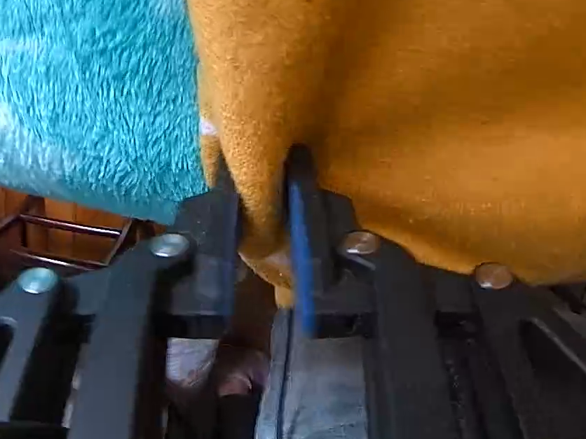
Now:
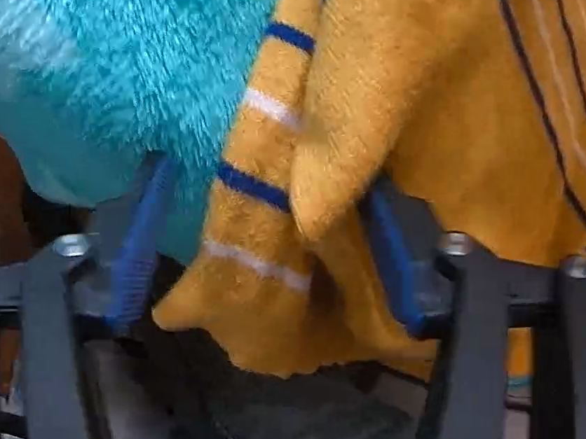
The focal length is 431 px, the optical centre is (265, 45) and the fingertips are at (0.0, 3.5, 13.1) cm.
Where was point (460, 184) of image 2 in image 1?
[476, 111]
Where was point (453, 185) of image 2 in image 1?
[463, 119]
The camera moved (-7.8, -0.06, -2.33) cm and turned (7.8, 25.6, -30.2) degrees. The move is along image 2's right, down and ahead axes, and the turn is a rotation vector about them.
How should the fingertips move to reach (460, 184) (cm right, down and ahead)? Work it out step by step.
In image 1: (476, 111)
Lens distortion: significant, but it mostly cancels in the depth
With the camera's turn undone = (476, 111) rotated by (-7.8, -25.6, 30.2) degrees = (208, 208)
Parallax in x = 208 − 460 = -252 px
Pixels from centre = 208 − 265 = -57 px
Depth = (focal length × move right − pixels from centre × move ahead) ÷ parallax = (431 × (-7.8) − (-57) × (-2.33)) ÷ (-252) = (-3361.8 − 132.81) ÷ (-252) = -3494.61 ÷ (-252) = 13.9 cm
Right of the camera ≈ 7.1 cm
Down from the camera ≈ 5.0 cm
From the fingertips = (right, down, depth) − fingertips = (7.1, 5.0, 13.9) − (0.0, 3.5, 13.1) = (7.1, 1.5, 0.8) cm
Would closing now pinch that exact spot? no
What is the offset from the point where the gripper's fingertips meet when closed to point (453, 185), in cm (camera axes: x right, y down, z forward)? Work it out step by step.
In image 1: (463, 119)
Lens distortion: significant, but it mostly cancels in the depth
With the camera's turn undone = (463, 119) rotated by (-7.8, -25.6, 30.2) degrees = (194, 211)
Parallax in x = 194 − 453 = -259 px
Pixels from centre = 194 − 265 = -71 px
Depth = (focal length × move right − pixels from centre × move ahead) ÷ parallax = (431 × (-7.8) − (-71) × (-2.33)) ÷ (-259) = (-3361.8 − 165.43) ÷ (-259) = -3527.23 ÷ (-259) = 13.6 cm
Right of the camera ≈ 6.6 cm
Down from the camera ≈ 4.9 cm
From the fingertips = (right, down, depth) − fingertips = (6.6, 4.9, 13.6) − (0.0, 3.5, 13.1) = (6.6, 1.4, 0.5) cm
Would closing now pinch that exact spot? no
